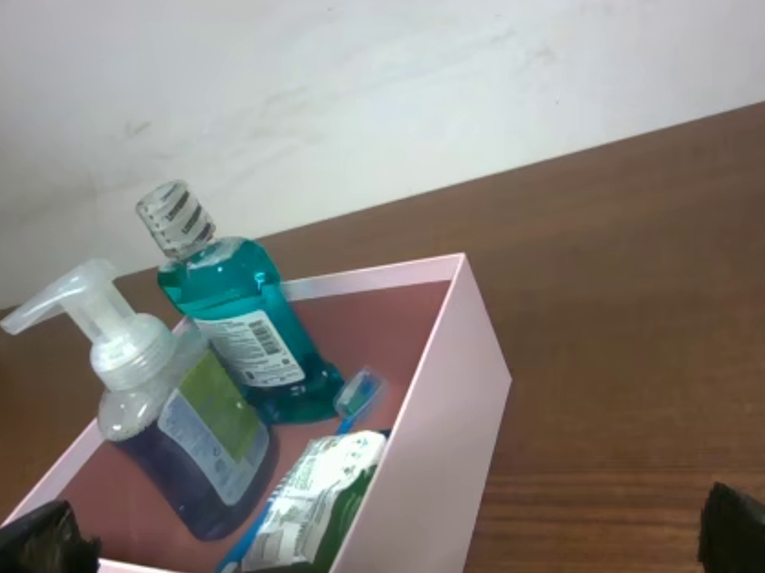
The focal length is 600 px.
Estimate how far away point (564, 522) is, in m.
0.270
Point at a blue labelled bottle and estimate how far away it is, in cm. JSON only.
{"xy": [218, 279], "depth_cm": 33.4}
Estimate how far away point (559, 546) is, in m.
0.262
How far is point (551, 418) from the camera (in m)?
0.323
